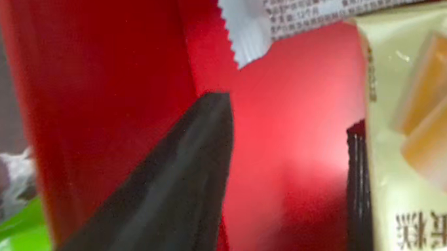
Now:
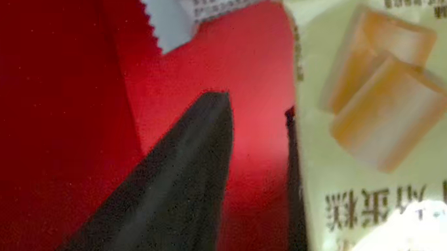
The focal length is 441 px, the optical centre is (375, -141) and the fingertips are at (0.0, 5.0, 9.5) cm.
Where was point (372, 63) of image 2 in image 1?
[442, 88]
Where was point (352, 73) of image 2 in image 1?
[423, 97]
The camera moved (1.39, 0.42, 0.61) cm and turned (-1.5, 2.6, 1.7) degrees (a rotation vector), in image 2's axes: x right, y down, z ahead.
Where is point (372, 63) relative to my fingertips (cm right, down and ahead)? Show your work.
In image 1: (442, 88)
Lens distortion: small
Without the rotation = (442, 88) rotated by (1.5, -2.6, -1.7) degrees = (427, 70)
Shift in x = 427 − 372 = 55 px
Pixels from centre = 427 − 375 = 52 px
Depth = (focal length × move right − pixels from centre × move ahead) ÷ shift = (441 × 1.39 − 52 × 0.61) ÷ 55 = (612.99 − 31.72) ÷ 55 = 581.27 ÷ 55 = 10.6 cm
Right of the camera ≈ -0.1 cm
Down from the camera ≈ 4.6 cm
Offset = (right, down, depth) − fingertips = (-0.1, 4.6, 10.6) − (0.0, 5.0, 9.5) = (-0.1, -0.4, 1.1) cm
Would closing now pinch that exact spot? maybe
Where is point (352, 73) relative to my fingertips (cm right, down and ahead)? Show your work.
In image 1: (423, 97)
Lens distortion: small
Without the rotation = (423, 97) rotated by (1.5, -2.6, -1.7) degrees = (409, 80)
Shift in x = 409 − 352 = 57 px
Pixels from centre = 409 − 375 = 34 px
Depth = (focal length × move right − pixels from centre × move ahead) ÷ shift = (441 × 1.39 − 34 × 0.61) ÷ 57 = (612.99 − 20.74) ÷ 57 = 592.25 ÷ 57 = 10.4 cm
Right of the camera ≈ -0.5 cm
Down from the camera ≈ 4.7 cm
Offset = (right, down, depth) − fingertips = (-0.5, 4.7, 10.4) − (0.0, 5.0, 9.5) = (-0.5, -0.3, 0.9) cm
Would closing now pinch that exact spot? maybe
